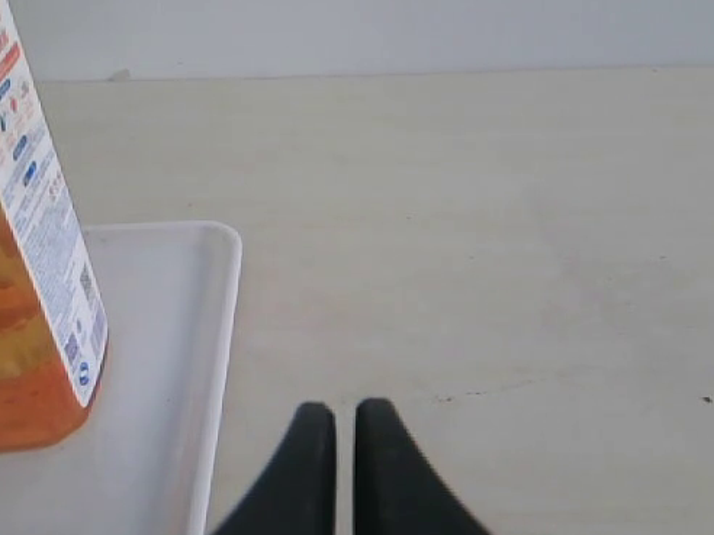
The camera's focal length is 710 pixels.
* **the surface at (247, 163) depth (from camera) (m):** 0.539
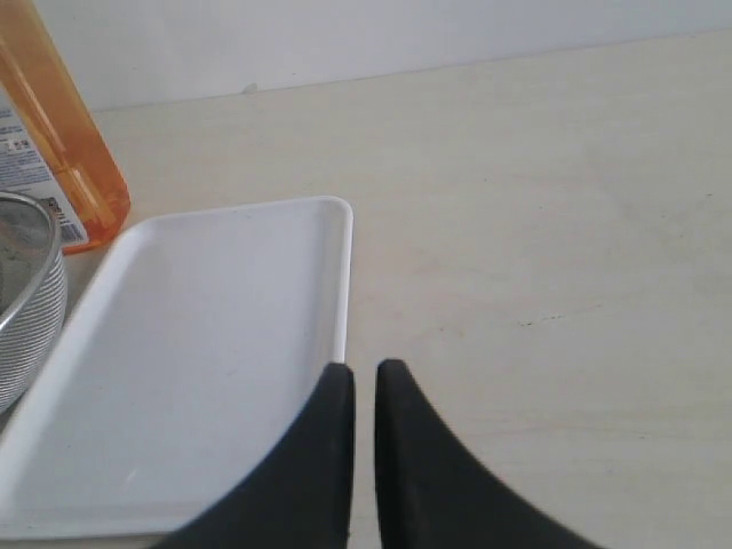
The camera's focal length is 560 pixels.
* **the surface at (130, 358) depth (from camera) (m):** 0.375
